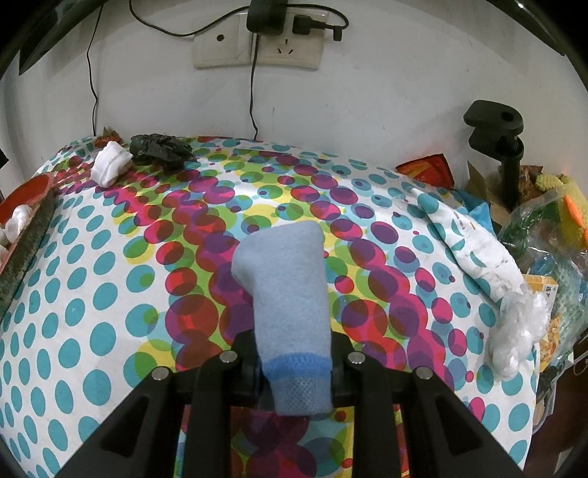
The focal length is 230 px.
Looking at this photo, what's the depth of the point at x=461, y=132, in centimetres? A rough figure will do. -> 21 cm
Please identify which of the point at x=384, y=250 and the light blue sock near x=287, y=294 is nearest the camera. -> the light blue sock near x=287, y=294
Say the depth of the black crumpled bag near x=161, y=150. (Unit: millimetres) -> 186 mm
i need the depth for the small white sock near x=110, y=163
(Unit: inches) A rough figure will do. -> 7 in
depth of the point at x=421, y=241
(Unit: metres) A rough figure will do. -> 0.19 m
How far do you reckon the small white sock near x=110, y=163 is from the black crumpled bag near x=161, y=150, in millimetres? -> 82 mm
